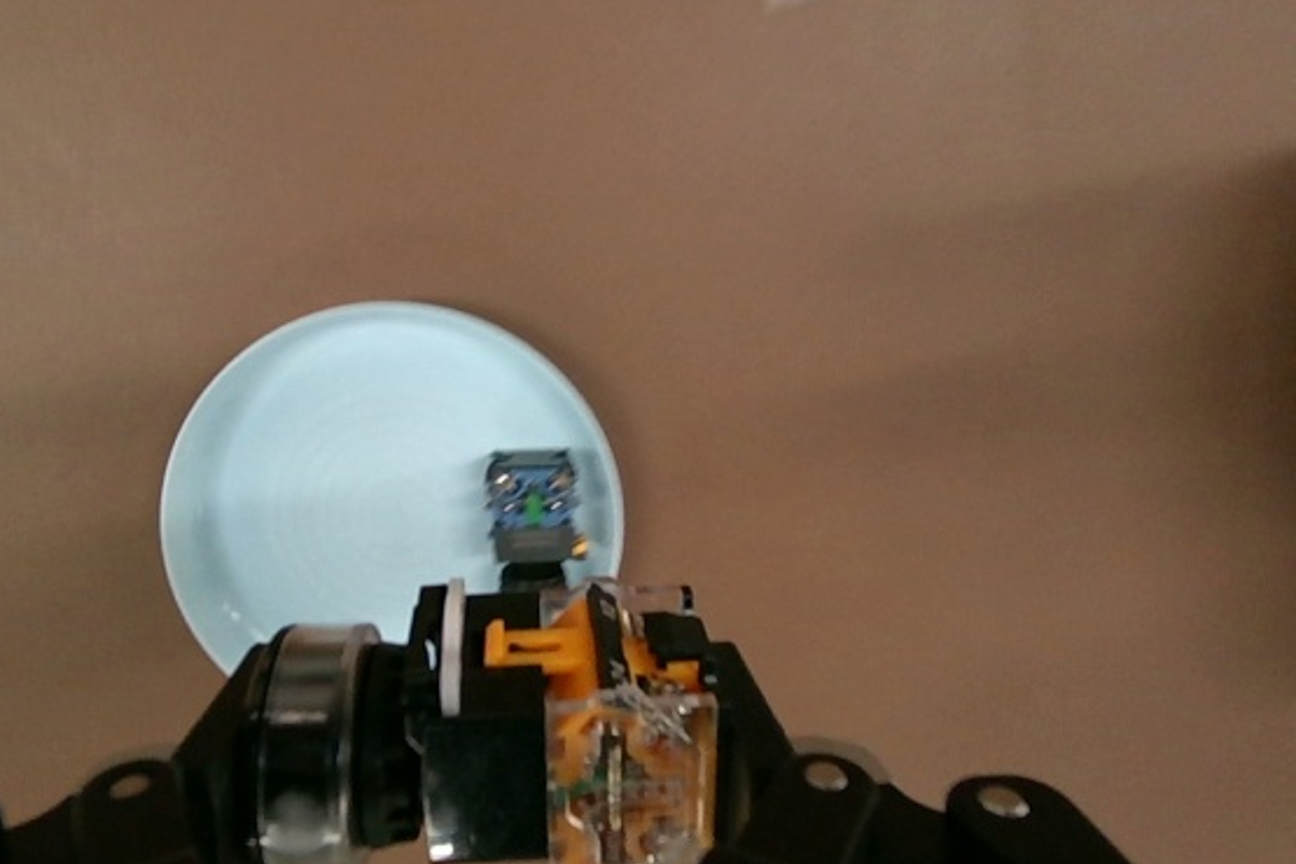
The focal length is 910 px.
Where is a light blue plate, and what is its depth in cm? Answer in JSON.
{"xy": [328, 458], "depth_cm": 37.8}
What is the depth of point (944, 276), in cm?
38.0
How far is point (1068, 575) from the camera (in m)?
0.401
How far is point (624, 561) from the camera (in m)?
0.392
